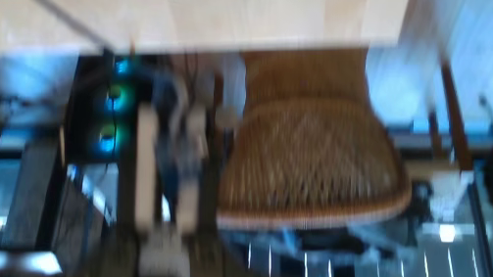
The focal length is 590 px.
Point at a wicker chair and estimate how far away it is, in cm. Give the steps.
Pixel: (311, 149)
Endpoints: (233, 140), (389, 138)
Span in pixels = √((389 - 233)² + (140 - 138)²) = 156 px
Physical span ≈ 41.0 cm
Distance = focal length · physical span / span in pixels = 590 · 41.0 / 156 = 155.1 cm
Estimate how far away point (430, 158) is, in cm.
196.7
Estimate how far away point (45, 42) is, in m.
0.720
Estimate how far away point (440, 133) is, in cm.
220.1
